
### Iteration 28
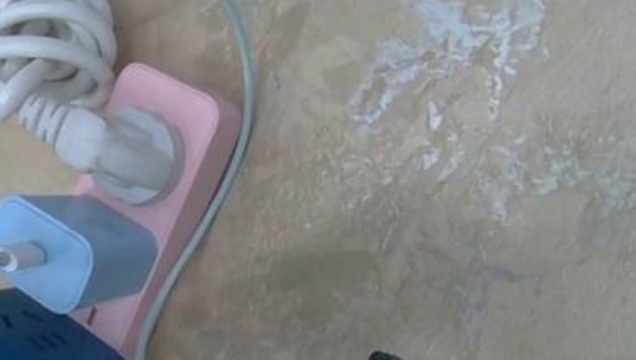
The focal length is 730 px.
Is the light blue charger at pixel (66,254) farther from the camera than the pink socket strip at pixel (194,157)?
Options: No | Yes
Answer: No
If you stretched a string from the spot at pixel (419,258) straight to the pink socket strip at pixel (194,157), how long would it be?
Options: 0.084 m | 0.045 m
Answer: 0.084 m
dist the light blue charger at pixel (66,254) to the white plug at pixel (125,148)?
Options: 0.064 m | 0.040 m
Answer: 0.040 m

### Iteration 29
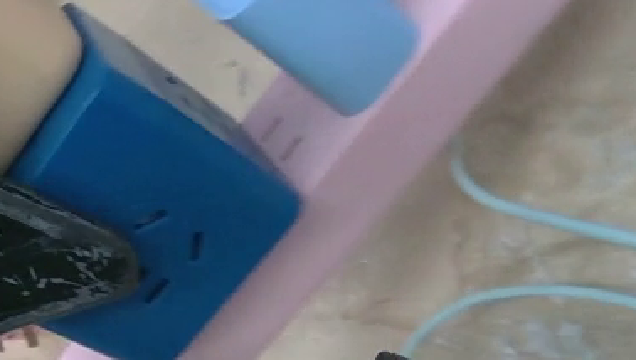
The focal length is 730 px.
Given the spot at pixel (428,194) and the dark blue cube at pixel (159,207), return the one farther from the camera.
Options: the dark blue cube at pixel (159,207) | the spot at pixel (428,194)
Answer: the spot at pixel (428,194)
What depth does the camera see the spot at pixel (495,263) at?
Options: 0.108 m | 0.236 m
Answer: 0.236 m
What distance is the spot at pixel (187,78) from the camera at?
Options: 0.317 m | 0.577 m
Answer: 0.317 m
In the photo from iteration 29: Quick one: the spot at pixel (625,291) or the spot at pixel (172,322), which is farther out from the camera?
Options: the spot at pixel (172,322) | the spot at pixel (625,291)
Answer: the spot at pixel (625,291)
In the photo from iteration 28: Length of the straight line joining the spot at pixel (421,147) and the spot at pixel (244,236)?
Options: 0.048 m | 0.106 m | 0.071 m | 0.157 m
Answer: 0.071 m

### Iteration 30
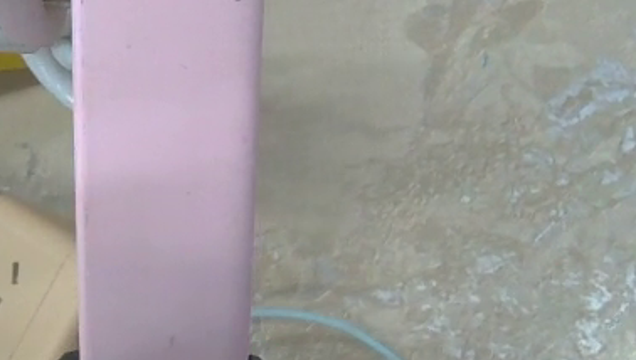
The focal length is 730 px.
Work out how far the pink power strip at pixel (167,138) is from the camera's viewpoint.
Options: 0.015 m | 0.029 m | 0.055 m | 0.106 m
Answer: 0.106 m
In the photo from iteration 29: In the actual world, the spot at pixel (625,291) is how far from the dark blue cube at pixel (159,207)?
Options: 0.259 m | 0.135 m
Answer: 0.135 m

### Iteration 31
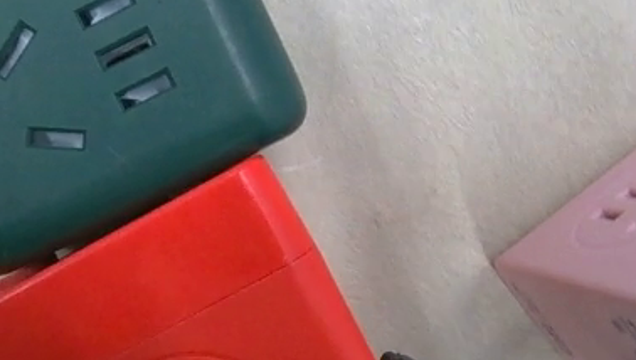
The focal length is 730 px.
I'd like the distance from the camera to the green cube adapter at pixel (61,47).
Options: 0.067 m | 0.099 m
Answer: 0.099 m

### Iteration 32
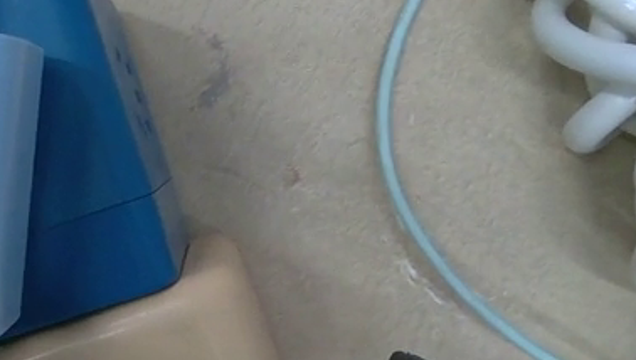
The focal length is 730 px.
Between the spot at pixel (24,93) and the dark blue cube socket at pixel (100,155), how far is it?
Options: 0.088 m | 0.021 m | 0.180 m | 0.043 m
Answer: 0.021 m
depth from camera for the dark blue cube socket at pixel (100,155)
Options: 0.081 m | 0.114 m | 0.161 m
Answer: 0.114 m
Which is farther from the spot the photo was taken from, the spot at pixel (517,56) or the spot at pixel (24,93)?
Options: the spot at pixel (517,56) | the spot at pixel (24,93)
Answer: the spot at pixel (517,56)

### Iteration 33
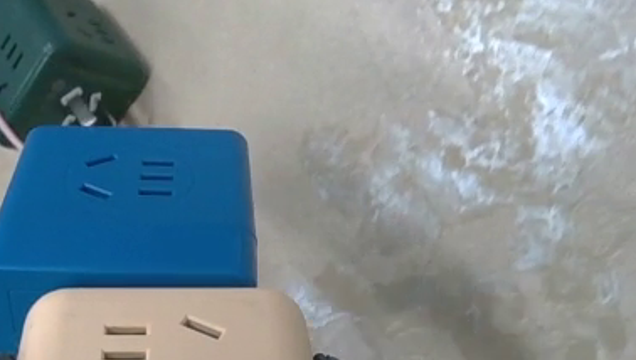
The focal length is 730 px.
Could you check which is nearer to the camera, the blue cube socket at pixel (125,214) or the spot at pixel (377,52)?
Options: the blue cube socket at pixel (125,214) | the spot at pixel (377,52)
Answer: the blue cube socket at pixel (125,214)
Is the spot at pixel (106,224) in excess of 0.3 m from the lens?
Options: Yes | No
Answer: No
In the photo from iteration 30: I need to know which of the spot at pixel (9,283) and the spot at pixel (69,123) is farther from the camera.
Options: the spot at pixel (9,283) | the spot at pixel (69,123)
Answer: the spot at pixel (69,123)
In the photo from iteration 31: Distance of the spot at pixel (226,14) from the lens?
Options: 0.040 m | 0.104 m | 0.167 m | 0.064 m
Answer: 0.104 m
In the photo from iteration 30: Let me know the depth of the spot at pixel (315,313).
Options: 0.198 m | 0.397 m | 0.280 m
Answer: 0.280 m
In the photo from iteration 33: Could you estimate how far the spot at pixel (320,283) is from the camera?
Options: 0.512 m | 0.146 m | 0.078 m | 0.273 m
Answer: 0.273 m
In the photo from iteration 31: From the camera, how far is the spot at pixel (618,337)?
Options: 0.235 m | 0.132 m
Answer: 0.132 m
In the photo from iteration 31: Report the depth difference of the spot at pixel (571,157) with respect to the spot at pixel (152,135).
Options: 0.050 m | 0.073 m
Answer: 0.073 m
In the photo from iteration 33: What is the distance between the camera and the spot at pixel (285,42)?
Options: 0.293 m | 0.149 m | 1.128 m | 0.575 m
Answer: 0.293 m
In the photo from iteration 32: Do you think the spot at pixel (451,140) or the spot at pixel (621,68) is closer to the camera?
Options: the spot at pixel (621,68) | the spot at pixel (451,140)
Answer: the spot at pixel (621,68)
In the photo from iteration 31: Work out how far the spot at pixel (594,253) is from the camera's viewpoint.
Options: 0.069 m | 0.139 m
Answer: 0.139 m
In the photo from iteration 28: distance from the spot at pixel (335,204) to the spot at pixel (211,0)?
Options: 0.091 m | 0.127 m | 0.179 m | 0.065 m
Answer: 0.091 m
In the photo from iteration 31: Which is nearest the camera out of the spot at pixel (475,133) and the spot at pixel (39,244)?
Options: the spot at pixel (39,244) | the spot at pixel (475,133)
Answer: the spot at pixel (39,244)
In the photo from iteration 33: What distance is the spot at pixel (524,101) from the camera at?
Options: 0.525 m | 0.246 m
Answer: 0.246 m
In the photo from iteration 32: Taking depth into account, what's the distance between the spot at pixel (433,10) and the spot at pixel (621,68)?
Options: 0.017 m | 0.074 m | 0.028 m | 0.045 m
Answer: 0.045 m
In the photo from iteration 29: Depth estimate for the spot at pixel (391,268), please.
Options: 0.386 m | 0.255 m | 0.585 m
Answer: 0.255 m
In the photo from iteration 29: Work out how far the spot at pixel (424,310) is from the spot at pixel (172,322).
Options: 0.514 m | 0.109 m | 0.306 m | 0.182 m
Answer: 0.109 m
